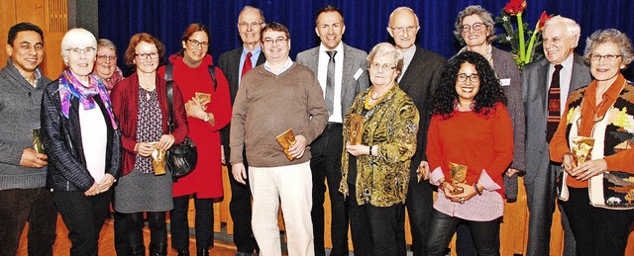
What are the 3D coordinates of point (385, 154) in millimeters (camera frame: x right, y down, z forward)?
(385, 150, 3066)

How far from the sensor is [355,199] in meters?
3.42

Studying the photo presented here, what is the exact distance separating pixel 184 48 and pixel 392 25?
57.8 inches

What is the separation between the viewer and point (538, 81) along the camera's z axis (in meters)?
3.53

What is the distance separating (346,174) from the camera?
3.36m

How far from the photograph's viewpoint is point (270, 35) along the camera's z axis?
343 centimetres

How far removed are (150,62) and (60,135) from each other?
70 centimetres

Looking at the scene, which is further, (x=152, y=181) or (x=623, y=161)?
(x=152, y=181)

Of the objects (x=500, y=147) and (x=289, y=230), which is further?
(x=289, y=230)

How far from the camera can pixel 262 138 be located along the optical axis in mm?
3424

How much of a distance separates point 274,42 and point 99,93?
108 cm

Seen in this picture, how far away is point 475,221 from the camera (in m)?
3.02

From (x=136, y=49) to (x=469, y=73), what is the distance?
2.02 meters

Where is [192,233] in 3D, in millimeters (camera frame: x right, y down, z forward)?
(-1183, 1009, 5219)

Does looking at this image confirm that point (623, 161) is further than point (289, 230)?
No

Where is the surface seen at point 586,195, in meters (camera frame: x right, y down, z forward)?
(1.44, 0.36, 2.93)

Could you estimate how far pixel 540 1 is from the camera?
184 inches

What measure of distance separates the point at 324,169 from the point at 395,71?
1.00 meters

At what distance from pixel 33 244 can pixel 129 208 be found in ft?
1.92

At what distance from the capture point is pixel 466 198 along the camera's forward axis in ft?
9.82

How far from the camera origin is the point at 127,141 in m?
3.33
